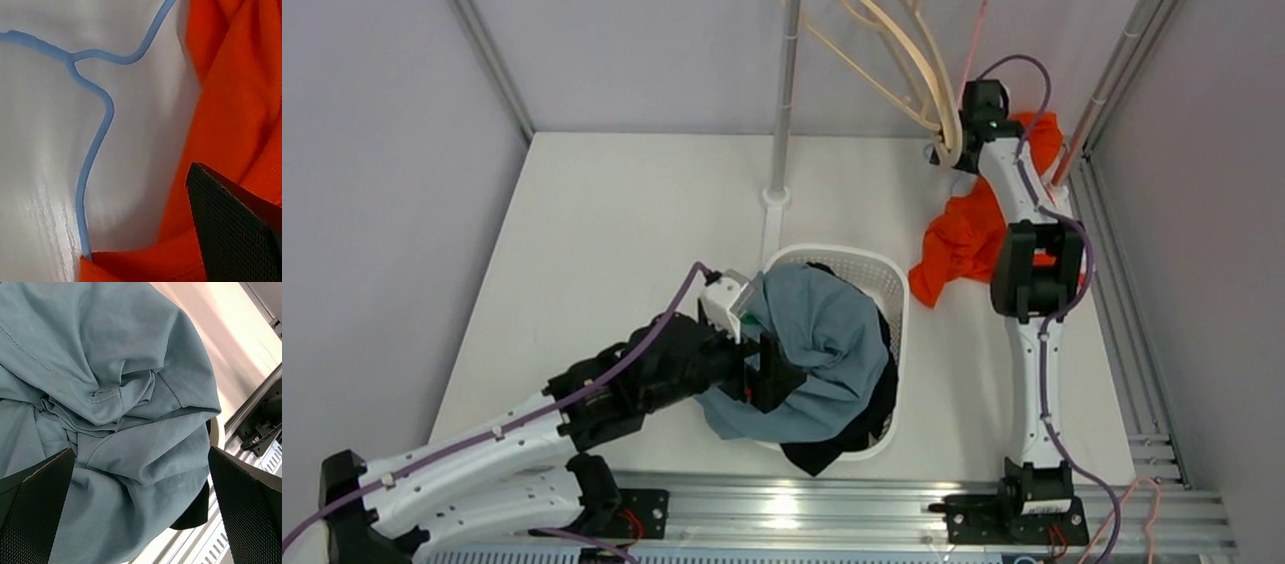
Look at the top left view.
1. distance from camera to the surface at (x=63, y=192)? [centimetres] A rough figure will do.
approx. 21 cm
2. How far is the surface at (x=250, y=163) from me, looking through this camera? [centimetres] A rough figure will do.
approx. 17 cm
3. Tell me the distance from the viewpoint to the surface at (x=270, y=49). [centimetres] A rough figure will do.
approx. 16 cm
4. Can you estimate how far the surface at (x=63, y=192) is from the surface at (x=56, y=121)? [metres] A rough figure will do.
approx. 0.04 m
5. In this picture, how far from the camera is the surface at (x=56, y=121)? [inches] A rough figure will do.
approx. 8 in
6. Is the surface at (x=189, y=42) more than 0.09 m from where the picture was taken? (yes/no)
yes
